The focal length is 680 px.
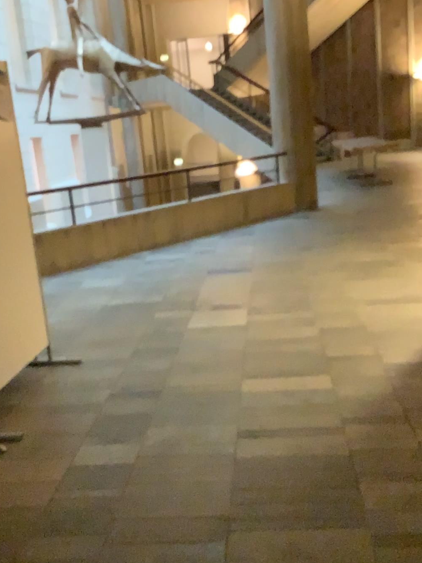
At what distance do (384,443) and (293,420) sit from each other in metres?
0.47

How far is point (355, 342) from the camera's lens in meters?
4.33

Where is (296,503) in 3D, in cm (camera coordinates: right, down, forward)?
(33, 85, 264)

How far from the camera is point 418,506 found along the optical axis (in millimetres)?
2546

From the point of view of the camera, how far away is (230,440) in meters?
3.20

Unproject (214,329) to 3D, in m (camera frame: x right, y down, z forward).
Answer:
(0.02, 0.35, 4.91)

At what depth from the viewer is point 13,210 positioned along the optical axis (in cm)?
410

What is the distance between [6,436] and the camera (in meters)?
3.39

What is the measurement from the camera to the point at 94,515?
2.66 metres

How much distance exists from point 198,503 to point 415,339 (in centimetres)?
212

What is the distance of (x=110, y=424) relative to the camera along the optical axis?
3478mm

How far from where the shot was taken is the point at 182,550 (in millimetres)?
2404

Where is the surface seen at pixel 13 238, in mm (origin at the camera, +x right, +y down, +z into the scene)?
(-1200, -259, 4071)

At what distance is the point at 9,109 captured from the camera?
4228mm
